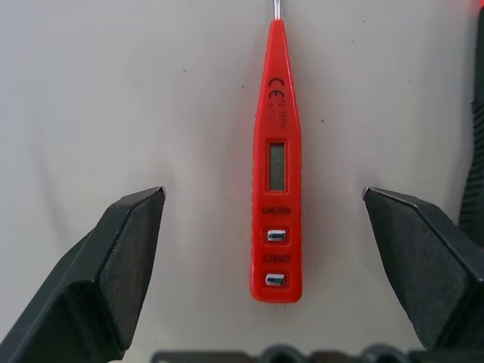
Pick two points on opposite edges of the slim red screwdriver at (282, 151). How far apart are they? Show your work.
True size ≈ 1.6 cm
Opposite edges: (254, 151), (301, 151)
Apparent size = 301 - 254 = 47 px
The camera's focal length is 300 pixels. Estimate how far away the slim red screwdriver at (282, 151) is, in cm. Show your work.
Depth = focal length · true size / apparent size = 300 · 1.6 / 47 = 10.2 cm
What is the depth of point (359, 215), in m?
0.106
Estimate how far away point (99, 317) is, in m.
0.062
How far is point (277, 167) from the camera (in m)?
0.101
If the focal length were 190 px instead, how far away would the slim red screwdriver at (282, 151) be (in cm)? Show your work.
Depth = focal length · true size / apparent size = 190 · 1.6 / 47 = 6.5 cm
